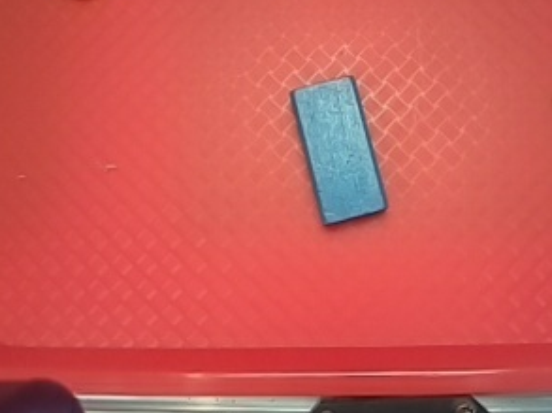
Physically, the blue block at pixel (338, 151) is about 6 cm in length.
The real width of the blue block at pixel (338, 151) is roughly 3 cm.
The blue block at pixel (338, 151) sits 28 cm from the camera.
